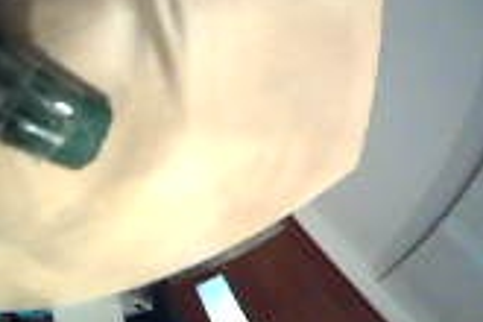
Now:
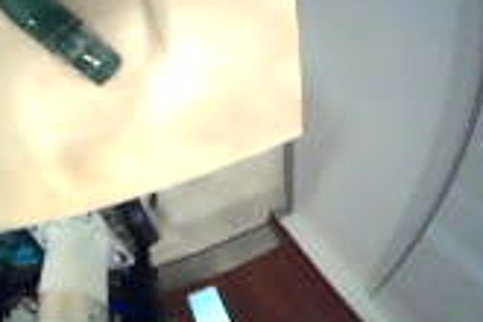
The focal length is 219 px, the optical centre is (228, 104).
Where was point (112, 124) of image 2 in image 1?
[112, 217]
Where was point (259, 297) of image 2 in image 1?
[268, 285]
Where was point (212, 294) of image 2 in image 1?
[220, 284]
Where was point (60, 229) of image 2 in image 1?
[64, 299]
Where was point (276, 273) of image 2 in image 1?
[283, 260]
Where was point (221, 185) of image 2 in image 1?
hidden
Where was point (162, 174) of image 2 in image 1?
[195, 252]
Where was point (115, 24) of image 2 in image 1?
[84, 41]
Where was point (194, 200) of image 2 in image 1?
hidden
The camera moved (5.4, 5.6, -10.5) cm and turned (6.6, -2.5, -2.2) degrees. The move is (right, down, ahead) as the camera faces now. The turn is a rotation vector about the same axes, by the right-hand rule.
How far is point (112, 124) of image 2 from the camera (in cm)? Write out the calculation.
Match in image 1: (112, 217)
Lens distortion: too large to triangulate
Depth by eye ≈ 21.1 cm
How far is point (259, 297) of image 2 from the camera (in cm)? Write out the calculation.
Match in image 1: (268, 285)
Lens distortion: too large to triangulate
Depth by eye ≈ 102.0 cm
